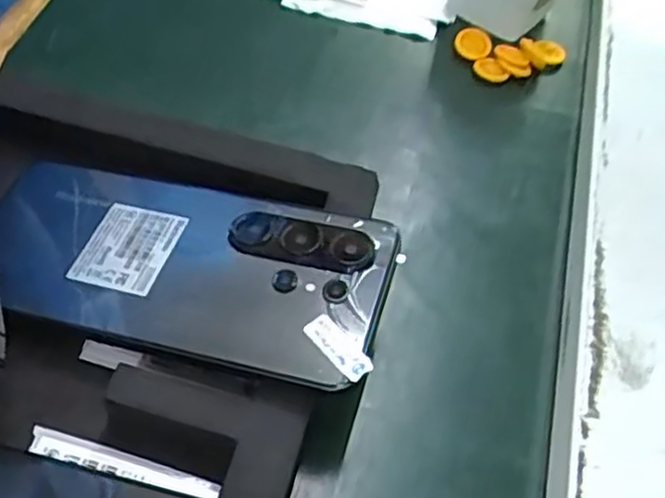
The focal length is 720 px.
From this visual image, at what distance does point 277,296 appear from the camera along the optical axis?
26.9 centimetres

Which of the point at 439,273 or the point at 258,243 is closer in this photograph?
the point at 258,243

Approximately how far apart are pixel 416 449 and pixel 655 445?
0.089m

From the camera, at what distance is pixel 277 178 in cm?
31.3

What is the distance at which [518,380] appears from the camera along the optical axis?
305 millimetres

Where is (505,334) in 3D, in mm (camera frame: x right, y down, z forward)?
(77, 38, 319)

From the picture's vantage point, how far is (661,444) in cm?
27.2

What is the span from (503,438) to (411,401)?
4.0 centimetres

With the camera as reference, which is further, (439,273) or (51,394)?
(439,273)

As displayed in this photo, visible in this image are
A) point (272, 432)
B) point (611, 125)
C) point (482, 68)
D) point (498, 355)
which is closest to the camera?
point (272, 432)

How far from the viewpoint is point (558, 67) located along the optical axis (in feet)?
1.428

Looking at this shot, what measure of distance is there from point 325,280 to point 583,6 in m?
0.355

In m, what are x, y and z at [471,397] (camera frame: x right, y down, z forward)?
(0.058, 0.062, 0.300)

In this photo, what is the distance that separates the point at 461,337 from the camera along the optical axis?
1.040ft

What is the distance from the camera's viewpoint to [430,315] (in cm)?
32.1

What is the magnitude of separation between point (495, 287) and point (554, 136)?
114 millimetres

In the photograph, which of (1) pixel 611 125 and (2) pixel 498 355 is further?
(1) pixel 611 125

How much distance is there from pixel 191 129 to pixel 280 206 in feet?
0.205

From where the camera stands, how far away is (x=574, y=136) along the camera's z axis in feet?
1.332

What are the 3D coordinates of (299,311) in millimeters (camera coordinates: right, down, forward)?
(-12, 23, 263)

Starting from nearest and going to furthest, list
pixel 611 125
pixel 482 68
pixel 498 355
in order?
pixel 498 355
pixel 611 125
pixel 482 68

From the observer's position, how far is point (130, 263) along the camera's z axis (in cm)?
28.0

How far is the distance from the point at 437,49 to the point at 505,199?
112 millimetres
